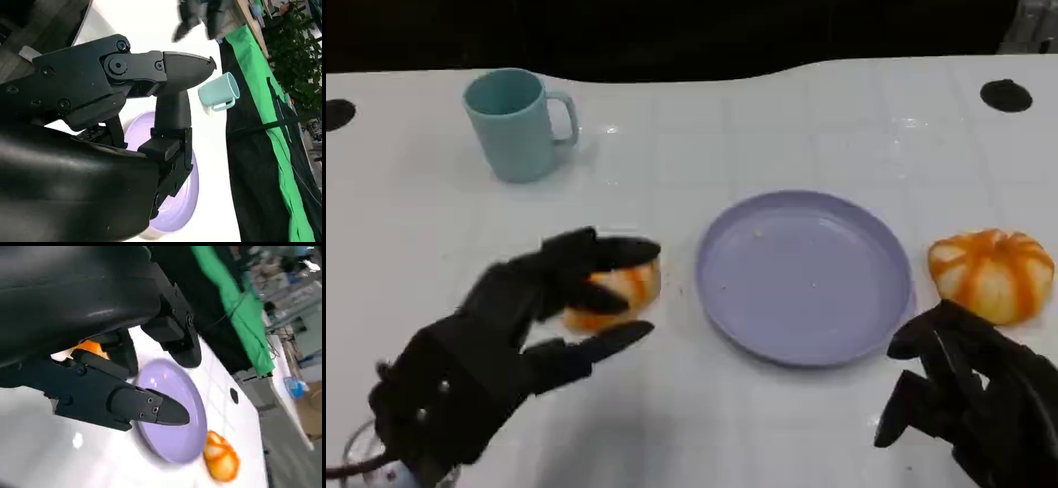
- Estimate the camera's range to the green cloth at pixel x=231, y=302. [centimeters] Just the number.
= 74.6
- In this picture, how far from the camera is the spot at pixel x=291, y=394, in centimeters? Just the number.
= 109.5
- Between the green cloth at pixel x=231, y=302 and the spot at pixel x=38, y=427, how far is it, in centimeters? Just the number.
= 73.2
